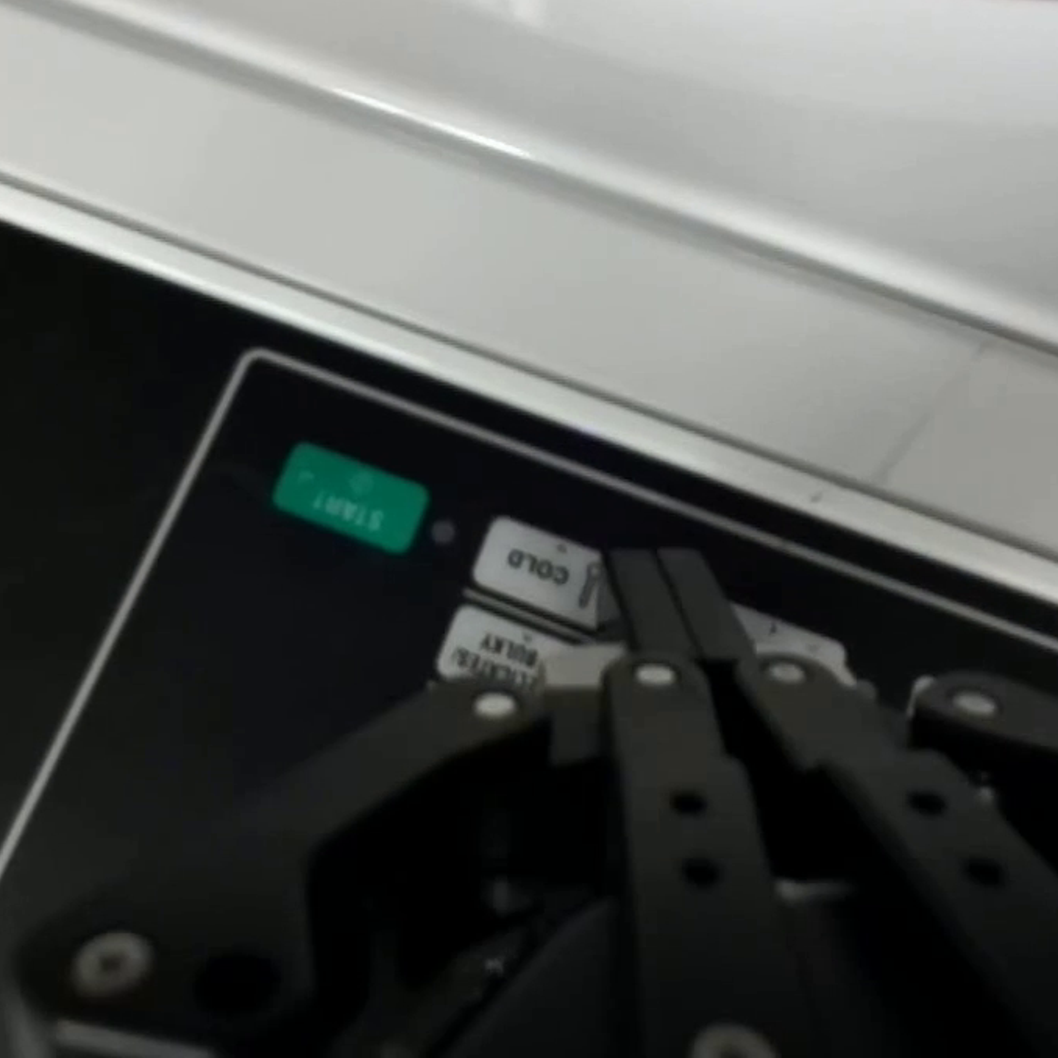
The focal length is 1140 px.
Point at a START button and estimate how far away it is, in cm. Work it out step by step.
Pixel: (351, 500)
Opposite edges: (279, 471), (422, 526)
Size in pixels = sqrt((422 - 279)^2 + (526 - 471)^2) = 153 px
Real size: about 2.5 cm
Distance from the camera = focal length * real size / size in pixels = 1140 * 2.5 / 153 = 18.6 cm
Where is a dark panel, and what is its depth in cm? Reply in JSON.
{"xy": [261, 606], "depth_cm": 17.9}
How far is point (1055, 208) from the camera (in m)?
0.218
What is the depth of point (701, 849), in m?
0.092
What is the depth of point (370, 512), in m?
0.185
